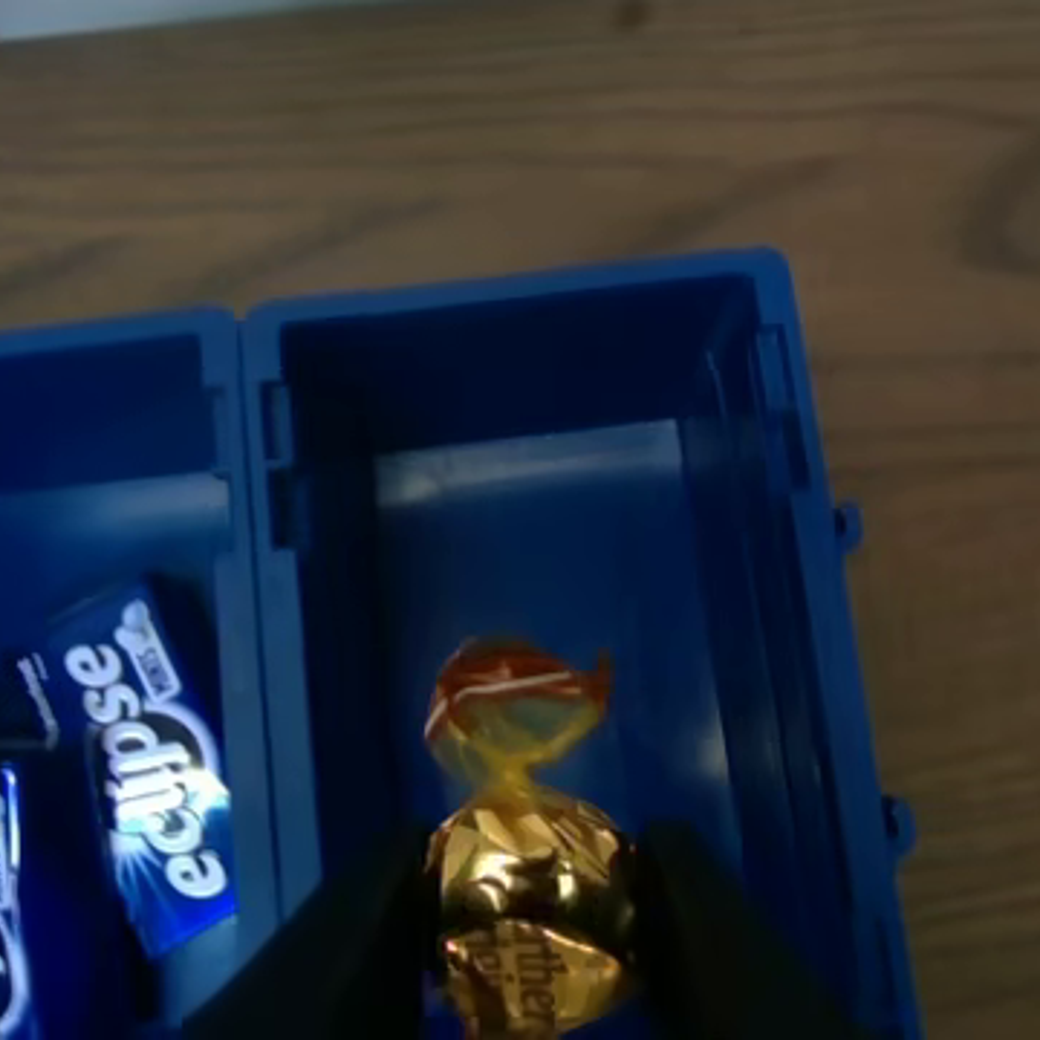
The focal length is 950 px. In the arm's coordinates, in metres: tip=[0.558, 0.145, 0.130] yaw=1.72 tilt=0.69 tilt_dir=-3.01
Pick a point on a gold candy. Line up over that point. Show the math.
Gold candy: pixel (530, 865)
Spot straight below the gripper: (549, 819)
Error right in the image ≈ -0.002 m
Error up in the image ≈ -0.002 m
Image right, in the arm's axes = (cos(yaw), sin(yaw)) = (cos(1.72), sin(1.72)) = (-0.149, 0.989)
Image up, in the arm's axes = (-sin(yaw), cos(yaw)) = (-0.989, -0.149)
Move = error right × image right + error up × image up = -0.002 × (-0.149, 0.989) + (-0.002) × (-0.989, -0.149) = (0.002, -0.002) m
New position = tip + move = (0.558, 0.145) + (0.002, -0.002) = (0.560, 0.143) m
Distance to move = √(0.002² + (-0.002)²) = 0.003 m
Lined up before the move (within 0.02 m)? 0.003 < 0.02, so yes
